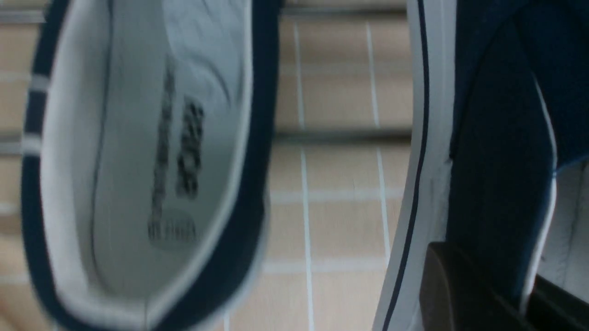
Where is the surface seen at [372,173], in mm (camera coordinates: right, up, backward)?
(49, -2, -266)

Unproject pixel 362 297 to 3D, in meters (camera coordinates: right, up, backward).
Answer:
(0.039, -0.075, -0.247)

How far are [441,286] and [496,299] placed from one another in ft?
0.043

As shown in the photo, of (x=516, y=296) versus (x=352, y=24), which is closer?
(x=516, y=296)

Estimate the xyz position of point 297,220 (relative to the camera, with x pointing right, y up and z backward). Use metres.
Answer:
(0.001, -0.031, -0.258)

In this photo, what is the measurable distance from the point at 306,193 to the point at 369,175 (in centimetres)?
4.2

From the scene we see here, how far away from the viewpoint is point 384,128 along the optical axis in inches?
10.77

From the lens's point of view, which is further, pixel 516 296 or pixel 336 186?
pixel 336 186

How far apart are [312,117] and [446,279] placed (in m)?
0.191

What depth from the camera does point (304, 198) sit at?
26.1 cm

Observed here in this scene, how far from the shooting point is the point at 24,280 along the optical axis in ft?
0.793

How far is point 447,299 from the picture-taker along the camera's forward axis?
9.2 centimetres

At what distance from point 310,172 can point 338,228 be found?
40 mm

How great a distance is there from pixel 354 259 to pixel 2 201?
0.217m

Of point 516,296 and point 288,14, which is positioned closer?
point 516,296

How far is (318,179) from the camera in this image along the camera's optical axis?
265 mm

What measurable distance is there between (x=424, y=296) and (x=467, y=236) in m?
0.021

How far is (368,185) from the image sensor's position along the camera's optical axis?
0.867ft

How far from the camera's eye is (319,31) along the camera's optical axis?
11.49 inches

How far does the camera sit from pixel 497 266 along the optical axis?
0.323 feet

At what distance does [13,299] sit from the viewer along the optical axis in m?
0.240
